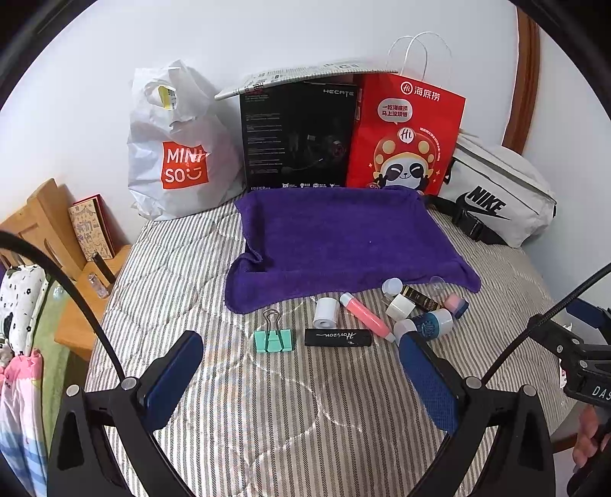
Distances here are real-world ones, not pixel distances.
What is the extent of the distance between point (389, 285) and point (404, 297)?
0.026m

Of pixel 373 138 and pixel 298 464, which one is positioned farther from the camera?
pixel 373 138

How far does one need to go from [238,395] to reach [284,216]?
0.999 ft

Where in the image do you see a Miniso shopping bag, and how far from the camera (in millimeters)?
[172, 145], 309 millimeters

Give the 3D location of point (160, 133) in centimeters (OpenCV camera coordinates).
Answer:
(-22.3, -20.9, 27.8)

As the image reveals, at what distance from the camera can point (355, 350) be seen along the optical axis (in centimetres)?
26.0

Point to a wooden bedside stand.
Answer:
[78, 328]

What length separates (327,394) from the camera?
22.3 centimetres

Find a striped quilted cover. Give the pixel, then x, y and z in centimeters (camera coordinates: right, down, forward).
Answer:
(267, 420), at (-3.5, 15.9, 20.0)

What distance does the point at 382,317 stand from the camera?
290 mm

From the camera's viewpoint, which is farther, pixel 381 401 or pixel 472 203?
pixel 472 203

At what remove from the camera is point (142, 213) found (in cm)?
39.8

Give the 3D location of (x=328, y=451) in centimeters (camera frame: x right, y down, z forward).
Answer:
(2.7, 18.5, 17.8)

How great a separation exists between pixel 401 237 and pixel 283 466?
389 millimetres

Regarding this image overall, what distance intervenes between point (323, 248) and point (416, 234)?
0.187m

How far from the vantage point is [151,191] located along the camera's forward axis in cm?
35.8

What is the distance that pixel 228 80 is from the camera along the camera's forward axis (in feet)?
1.203

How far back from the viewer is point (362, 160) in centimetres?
41.6

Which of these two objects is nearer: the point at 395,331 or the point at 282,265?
the point at 395,331

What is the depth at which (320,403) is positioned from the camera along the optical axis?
8.51 inches
